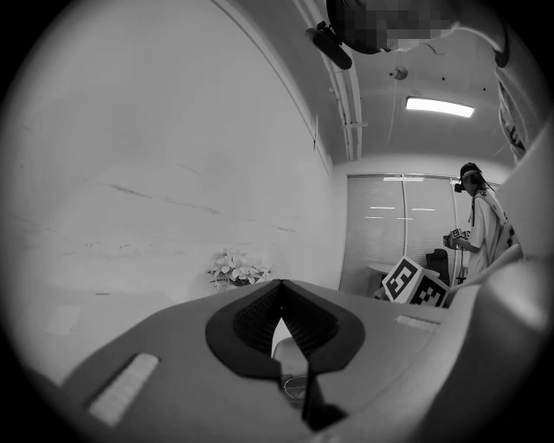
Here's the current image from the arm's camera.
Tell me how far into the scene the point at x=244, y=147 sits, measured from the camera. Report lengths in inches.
20 in

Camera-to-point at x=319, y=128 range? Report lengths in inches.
63 in

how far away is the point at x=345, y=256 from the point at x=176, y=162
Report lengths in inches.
106 in

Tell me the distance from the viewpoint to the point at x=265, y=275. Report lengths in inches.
17 in

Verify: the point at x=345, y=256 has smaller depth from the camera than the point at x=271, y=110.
No

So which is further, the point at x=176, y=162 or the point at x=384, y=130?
The point at x=384, y=130

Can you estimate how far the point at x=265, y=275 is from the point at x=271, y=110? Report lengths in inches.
34 in

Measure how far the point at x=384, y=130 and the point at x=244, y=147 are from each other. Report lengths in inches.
128 in

